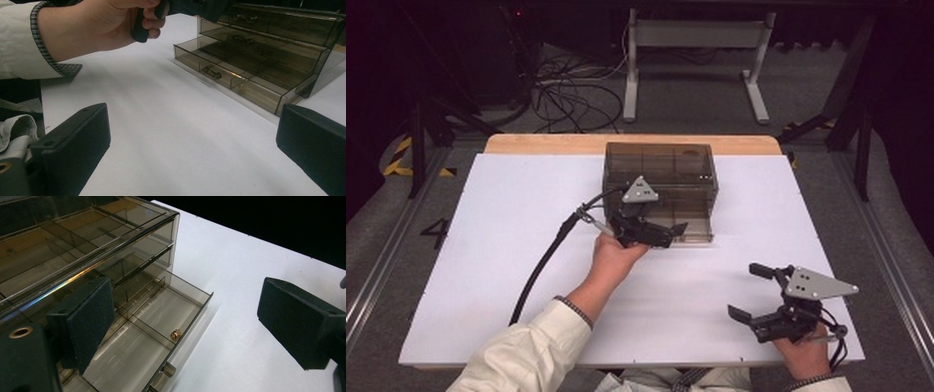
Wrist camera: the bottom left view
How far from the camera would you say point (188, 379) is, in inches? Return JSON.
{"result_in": 6.8}

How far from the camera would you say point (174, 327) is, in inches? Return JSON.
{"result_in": 8.3}

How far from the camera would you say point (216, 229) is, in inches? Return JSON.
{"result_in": 14.8}

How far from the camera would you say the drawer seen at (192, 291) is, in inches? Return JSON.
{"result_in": 8.8}

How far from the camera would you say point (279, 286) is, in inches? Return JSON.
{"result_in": 3.1}

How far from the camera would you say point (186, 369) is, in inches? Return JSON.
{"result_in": 7.1}

